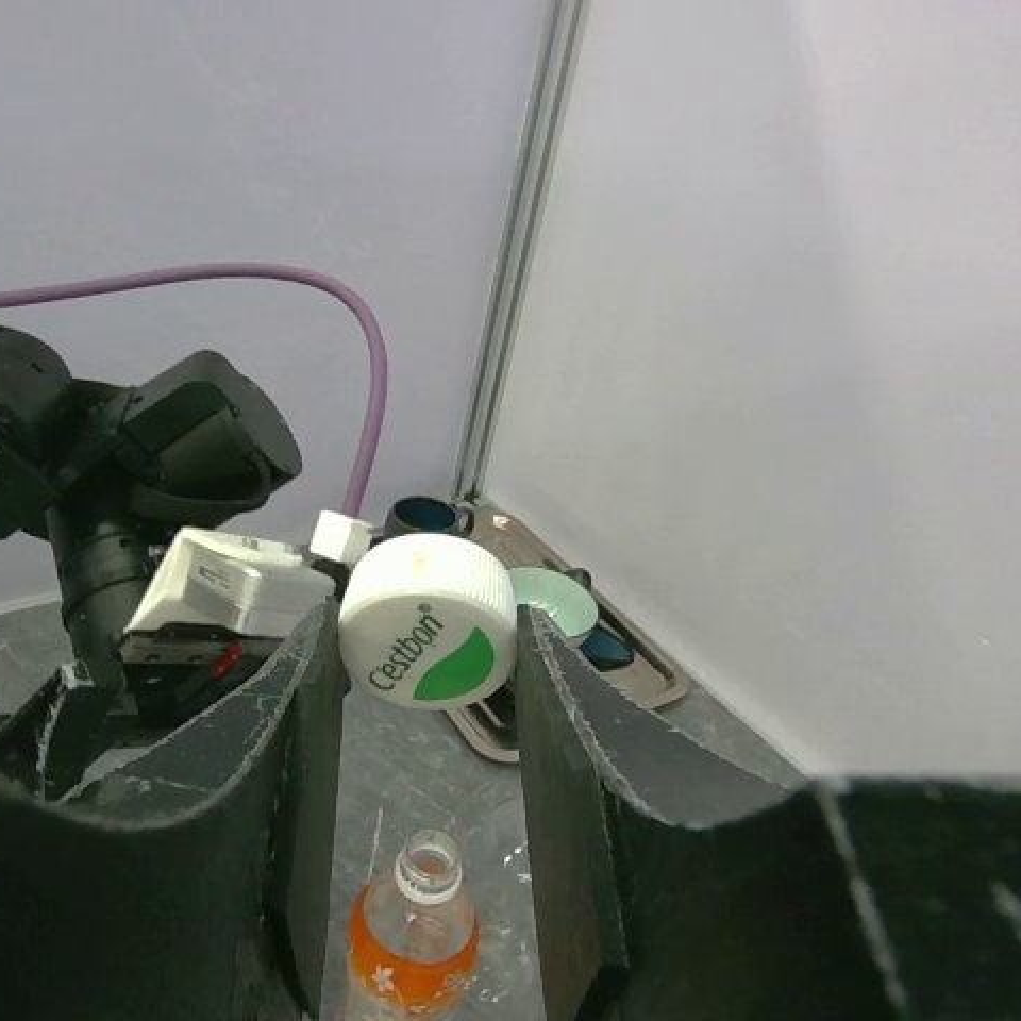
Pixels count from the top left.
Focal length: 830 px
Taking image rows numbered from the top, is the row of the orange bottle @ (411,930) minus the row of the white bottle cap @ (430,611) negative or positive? Positive.
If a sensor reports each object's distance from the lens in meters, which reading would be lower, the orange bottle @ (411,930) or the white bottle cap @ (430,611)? The white bottle cap.
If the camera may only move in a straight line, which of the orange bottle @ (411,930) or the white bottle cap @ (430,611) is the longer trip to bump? The orange bottle.
